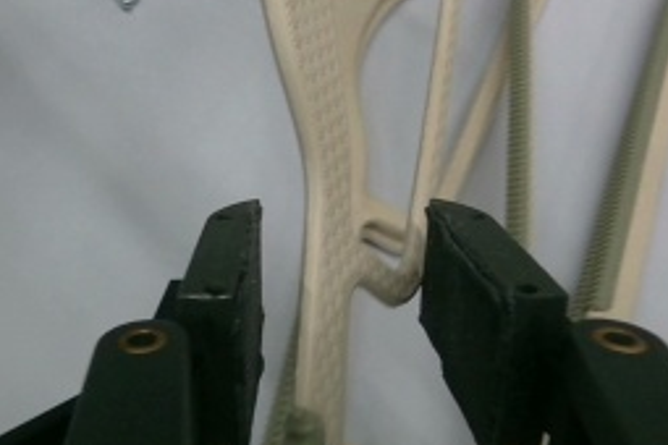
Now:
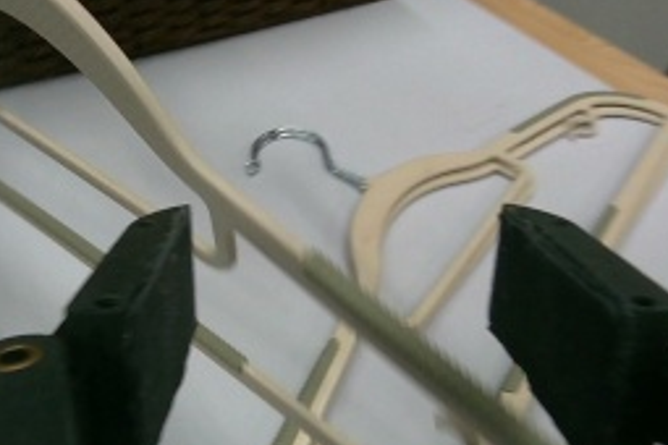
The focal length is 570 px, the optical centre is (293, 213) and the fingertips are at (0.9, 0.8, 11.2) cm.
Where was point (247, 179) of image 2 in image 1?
[124, 17]
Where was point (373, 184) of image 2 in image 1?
out of view
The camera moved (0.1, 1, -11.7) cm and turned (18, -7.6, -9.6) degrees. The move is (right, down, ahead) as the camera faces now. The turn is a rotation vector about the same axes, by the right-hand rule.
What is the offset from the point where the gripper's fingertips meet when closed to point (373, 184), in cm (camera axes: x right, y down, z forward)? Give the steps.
In image 1: out of view, so can't triangulate
Depth ≈ 33.4 cm
Right of the camera = (x - centre x) · depth / focal length = (373 - 293) · 33.4 / 570 = 4.7 cm
Down from the camera = (y - centre y) · depth / focal length = (184 - 213) · 33.4 / 570 = -1.7 cm
From the fingertips = (right, down, depth) - fingertips = (4.7, -1.7, 33.4) - (0.9, 0.8, 11.2) = (3.8, -2.5, 22.2) cm
Between the fingers? no
